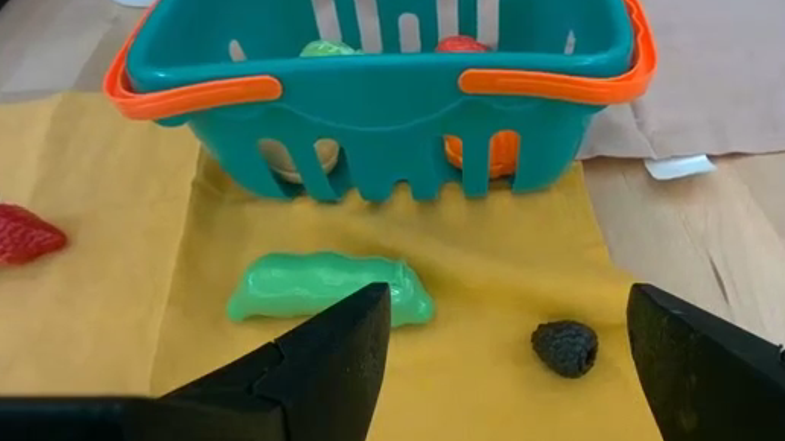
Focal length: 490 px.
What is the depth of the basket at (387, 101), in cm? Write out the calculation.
True size ≈ 21.1 cm
Opposite edges: (108, 71), (653, 71)
Apparent size = 653 - 108 = 545 px
Distance = focal length × true size / apparent size = 490 × 21.1 / 545 = 19.0 cm
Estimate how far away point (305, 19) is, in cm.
30.7
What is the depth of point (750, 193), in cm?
28.4
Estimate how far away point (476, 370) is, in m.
0.209
